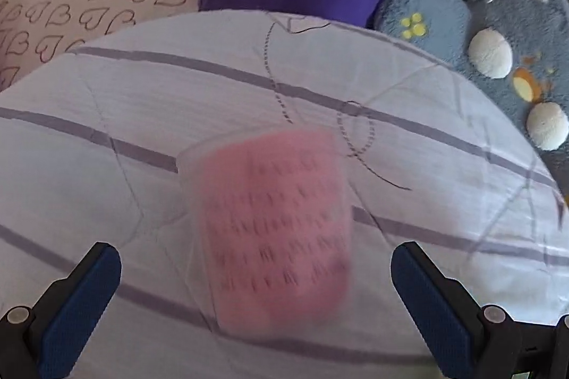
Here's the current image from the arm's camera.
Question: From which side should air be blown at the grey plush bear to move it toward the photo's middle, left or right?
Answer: Right

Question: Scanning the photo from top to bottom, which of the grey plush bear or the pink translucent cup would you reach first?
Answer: The grey plush bear

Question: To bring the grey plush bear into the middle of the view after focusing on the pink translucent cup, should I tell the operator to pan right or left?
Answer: Right

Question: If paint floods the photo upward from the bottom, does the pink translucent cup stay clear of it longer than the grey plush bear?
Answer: No

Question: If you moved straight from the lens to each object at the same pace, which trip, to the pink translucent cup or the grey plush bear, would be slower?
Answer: The grey plush bear

